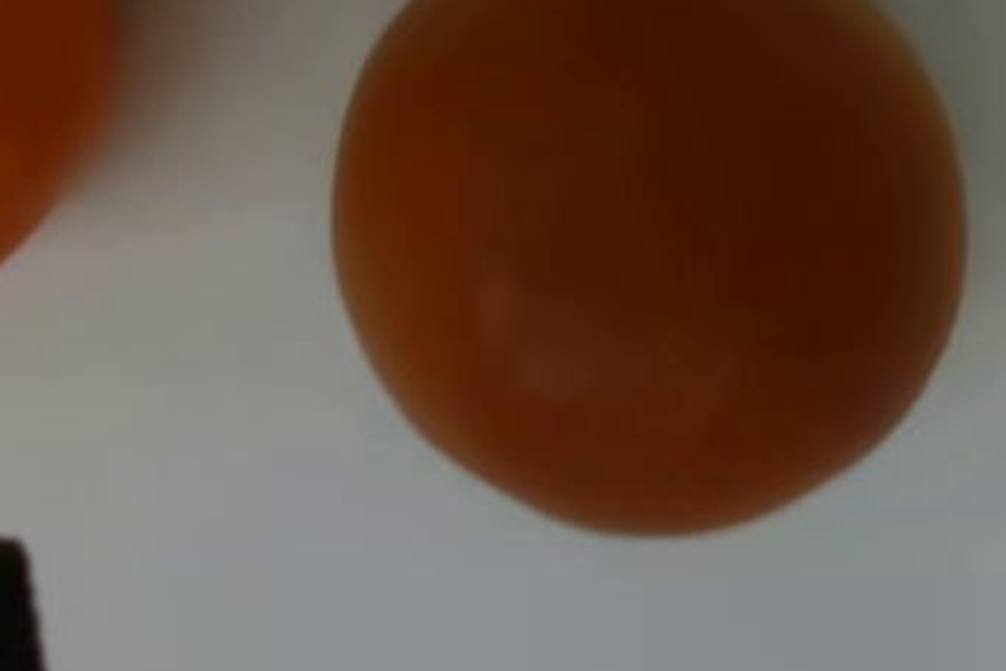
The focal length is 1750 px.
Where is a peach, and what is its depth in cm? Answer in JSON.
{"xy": [654, 208], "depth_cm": 16.3}
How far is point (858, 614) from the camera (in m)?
0.219
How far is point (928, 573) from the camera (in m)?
0.218
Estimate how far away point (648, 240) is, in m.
0.162
